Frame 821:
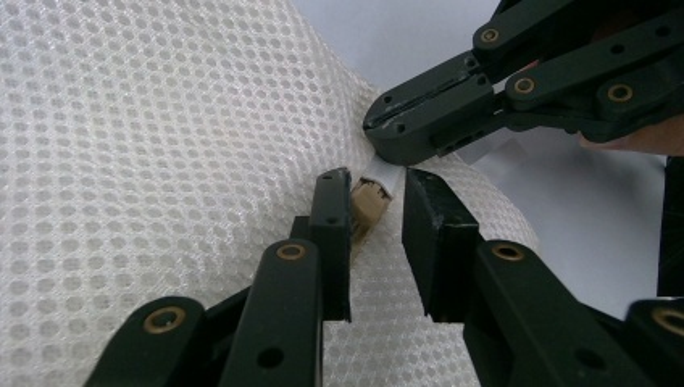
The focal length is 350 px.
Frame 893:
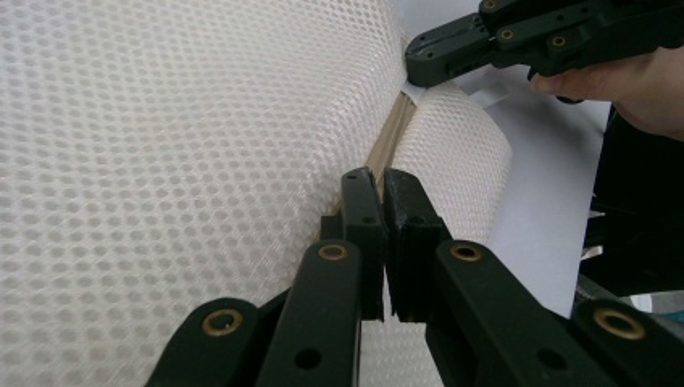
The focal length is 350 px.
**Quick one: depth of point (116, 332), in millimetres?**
Around 102 mm.

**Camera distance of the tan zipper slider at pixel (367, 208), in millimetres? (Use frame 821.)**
Around 107 mm.

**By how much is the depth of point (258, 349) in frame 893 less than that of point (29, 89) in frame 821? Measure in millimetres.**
30 mm.

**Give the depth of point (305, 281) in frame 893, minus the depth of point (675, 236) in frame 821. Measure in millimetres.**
-146 mm.

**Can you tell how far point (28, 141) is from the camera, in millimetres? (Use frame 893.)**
Around 105 mm.

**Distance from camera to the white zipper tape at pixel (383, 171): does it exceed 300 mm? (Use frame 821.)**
No.

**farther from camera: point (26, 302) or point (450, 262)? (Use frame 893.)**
Point (26, 302).

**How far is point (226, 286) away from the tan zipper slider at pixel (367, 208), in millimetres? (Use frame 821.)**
Around 45 mm.

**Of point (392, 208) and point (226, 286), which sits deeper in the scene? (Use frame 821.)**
Point (392, 208).

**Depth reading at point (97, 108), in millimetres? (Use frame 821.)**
Around 96 mm.

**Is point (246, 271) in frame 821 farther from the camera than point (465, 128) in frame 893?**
No.

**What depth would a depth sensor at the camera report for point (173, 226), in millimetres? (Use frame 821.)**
Around 92 mm.

